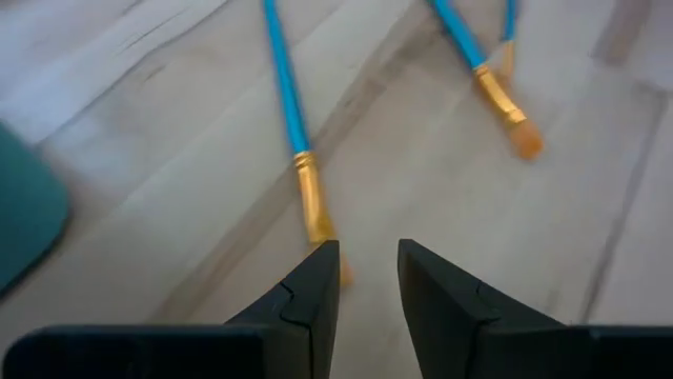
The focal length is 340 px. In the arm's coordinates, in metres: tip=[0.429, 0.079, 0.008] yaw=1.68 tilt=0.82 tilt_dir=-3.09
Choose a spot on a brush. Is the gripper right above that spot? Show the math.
Brush: at (321, 233)
Spot straight below the gripper: (362, 270)
Error right in the image: about -0.016 m
Error up in the image: about 0.014 m
Image right, in the arm's axes = (cos(yaw), sin(yaw)) = (cos(1.68), sin(1.68)) = (-0.109, 0.994)
Image up, in the arm's axes = (-sin(yaw), cos(yaw)) = (-0.994, -0.109)
Move = error right * image right + error up * image up = -0.016 * (-0.109, 0.994) + 0.014 * (-0.994, -0.109) = (-0.012, -0.017) m
Target = tip + move = (0.429, 0.079) + (-0.012, -0.017) = (0.417, 0.062) m
Length of the move = sqrt((-0.012)^2 + (-0.017)^2) = 0.021 m
Lined up (within 0.02 m)? 0.021 >= 0.02, so no
